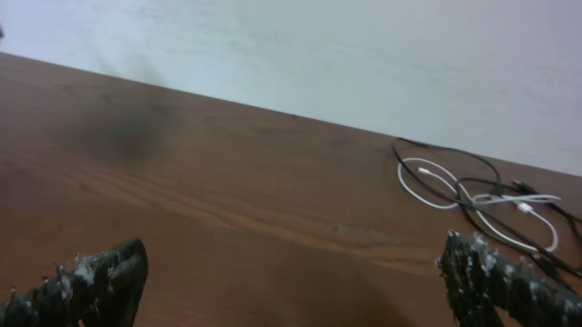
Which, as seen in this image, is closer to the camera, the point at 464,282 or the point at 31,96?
the point at 464,282

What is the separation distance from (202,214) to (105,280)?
0.899 ft

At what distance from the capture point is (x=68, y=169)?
37.4 cm

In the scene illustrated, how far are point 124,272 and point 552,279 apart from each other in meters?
0.443

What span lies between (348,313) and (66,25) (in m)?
0.761

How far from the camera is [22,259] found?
0.859ft

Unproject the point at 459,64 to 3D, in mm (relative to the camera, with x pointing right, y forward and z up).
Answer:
(307, 524, 174)

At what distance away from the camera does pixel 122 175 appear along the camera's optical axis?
0.377 meters

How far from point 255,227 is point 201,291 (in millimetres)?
94

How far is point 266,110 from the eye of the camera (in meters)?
0.621

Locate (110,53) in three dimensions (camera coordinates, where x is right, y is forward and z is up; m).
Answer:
(-0.382, 0.630, 0.235)

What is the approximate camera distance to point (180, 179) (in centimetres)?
38.9

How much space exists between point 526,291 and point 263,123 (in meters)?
0.524

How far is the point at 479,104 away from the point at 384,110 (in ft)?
0.566

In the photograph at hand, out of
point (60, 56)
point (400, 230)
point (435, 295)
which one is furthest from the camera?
point (60, 56)

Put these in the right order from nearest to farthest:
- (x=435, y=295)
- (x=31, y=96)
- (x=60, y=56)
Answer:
(x=435, y=295)
(x=31, y=96)
(x=60, y=56)

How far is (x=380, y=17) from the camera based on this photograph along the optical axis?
1.673 ft

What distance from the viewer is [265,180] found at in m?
0.415

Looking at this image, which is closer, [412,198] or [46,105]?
[412,198]

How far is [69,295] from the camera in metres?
0.063

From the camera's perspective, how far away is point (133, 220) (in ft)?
1.046

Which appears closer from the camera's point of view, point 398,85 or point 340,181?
point 340,181

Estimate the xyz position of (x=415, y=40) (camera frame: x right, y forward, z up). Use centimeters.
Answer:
(22.4, 51.7, 21.5)
